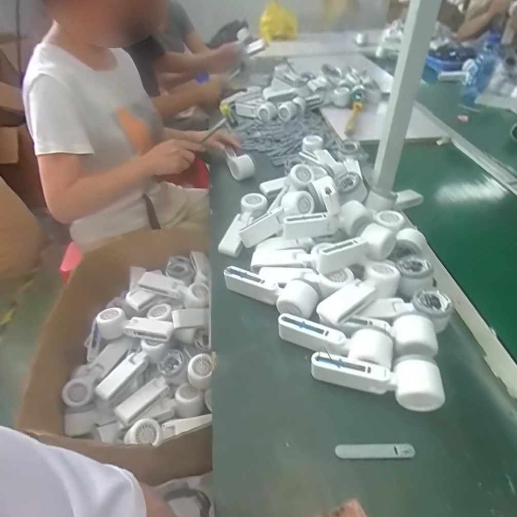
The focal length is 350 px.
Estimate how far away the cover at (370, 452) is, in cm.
42.8
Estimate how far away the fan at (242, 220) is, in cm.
72.3
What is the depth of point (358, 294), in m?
0.53
